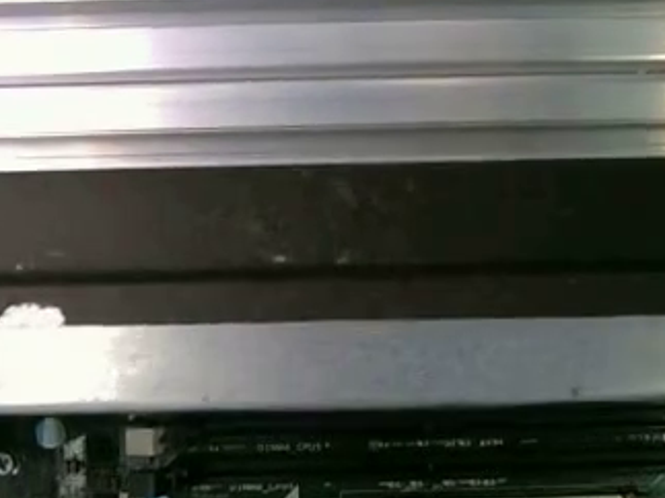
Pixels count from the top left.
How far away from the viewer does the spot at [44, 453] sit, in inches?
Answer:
8.4 in
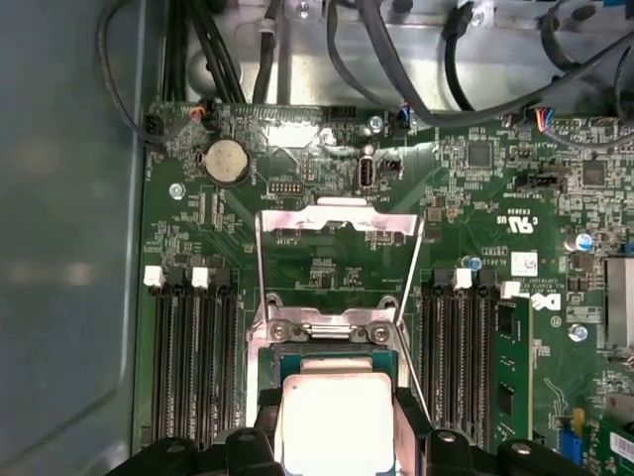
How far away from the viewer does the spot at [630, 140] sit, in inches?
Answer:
7.6 in
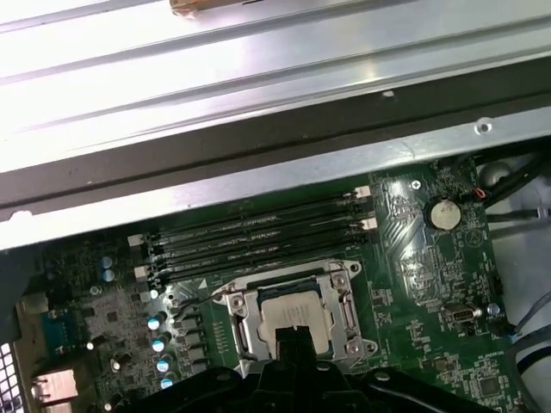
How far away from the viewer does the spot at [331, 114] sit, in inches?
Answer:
3.2 in
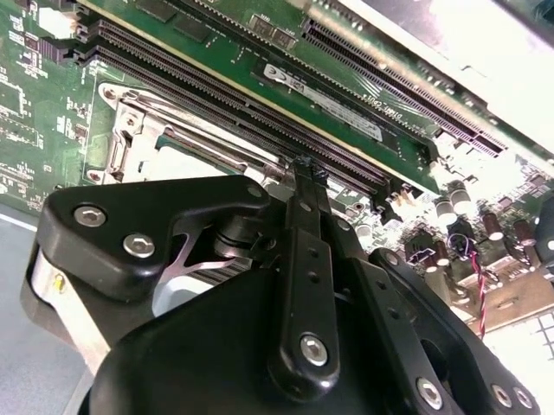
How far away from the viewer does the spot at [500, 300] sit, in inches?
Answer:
6.8 in
